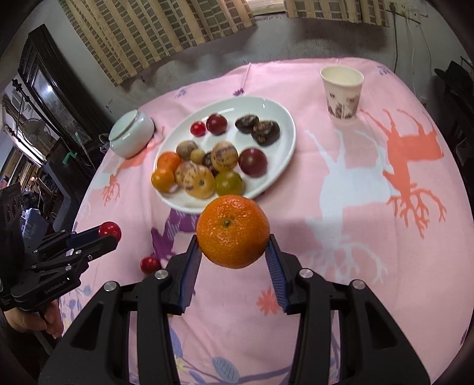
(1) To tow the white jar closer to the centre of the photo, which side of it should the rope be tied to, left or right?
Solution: right
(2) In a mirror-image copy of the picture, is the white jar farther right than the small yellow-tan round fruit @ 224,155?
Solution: yes
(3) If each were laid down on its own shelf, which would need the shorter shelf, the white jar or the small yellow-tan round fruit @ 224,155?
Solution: the small yellow-tan round fruit
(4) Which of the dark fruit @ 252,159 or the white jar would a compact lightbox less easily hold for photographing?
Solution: the white jar
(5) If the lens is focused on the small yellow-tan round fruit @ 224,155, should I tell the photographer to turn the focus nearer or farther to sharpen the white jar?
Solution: farther
